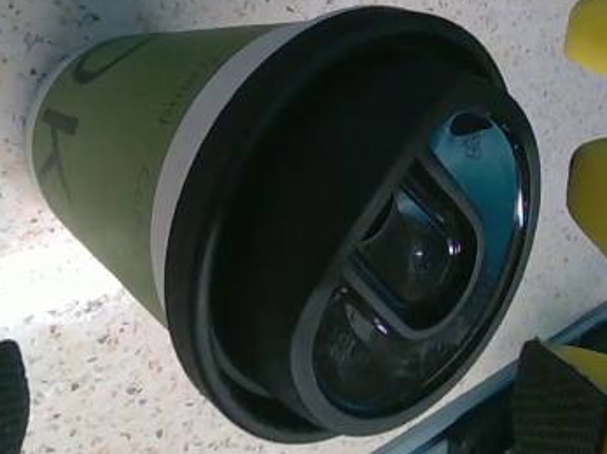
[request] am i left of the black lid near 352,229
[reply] Yes
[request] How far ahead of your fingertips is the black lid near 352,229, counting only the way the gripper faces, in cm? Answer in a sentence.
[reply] To be level with the black lid near 352,229, the gripper must still advance 1.8cm.
